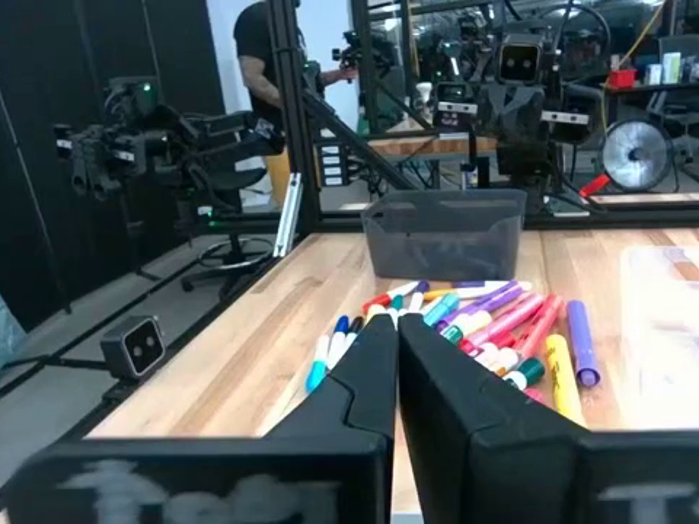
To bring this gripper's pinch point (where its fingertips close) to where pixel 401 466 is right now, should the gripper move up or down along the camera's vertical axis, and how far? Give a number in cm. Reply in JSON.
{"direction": "down", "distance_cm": 12.0}

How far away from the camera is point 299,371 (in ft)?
1.430

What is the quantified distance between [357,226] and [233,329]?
0.340 m

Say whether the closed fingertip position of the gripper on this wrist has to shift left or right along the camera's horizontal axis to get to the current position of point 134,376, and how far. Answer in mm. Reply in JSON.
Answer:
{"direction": "left", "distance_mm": 208}

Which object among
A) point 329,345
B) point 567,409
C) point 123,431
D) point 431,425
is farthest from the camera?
point 329,345

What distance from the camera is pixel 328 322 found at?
52.0 centimetres

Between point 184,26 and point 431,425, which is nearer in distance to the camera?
point 431,425

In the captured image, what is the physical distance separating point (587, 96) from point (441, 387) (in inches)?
21.58

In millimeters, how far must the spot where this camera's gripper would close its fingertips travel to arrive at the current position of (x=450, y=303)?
414

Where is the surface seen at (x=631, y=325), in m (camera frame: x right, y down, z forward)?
(0.267, 0.060, 0.442)

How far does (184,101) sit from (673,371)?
342.7cm

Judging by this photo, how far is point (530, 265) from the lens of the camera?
1.946ft

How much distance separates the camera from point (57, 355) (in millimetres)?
2230

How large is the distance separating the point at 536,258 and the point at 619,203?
0.234m

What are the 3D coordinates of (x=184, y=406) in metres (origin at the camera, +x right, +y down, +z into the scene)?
(-0.141, 0.124, 0.407)

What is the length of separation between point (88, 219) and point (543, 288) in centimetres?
280.1

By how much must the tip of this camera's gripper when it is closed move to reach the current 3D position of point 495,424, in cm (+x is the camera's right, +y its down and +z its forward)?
(0.6, 0.4, -4.9)

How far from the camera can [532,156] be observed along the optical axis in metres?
0.689

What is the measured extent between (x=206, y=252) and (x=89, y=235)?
2.190 ft

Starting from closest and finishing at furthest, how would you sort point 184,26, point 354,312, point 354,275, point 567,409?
point 567,409, point 354,312, point 354,275, point 184,26

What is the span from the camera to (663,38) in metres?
3.532

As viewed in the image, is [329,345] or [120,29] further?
[120,29]

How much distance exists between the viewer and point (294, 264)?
698 mm

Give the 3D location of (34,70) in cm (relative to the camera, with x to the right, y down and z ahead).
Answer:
(-161.8, -98.2, 242.1)

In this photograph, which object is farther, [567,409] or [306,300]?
[306,300]

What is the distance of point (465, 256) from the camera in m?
0.560

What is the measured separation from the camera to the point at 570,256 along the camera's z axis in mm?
603
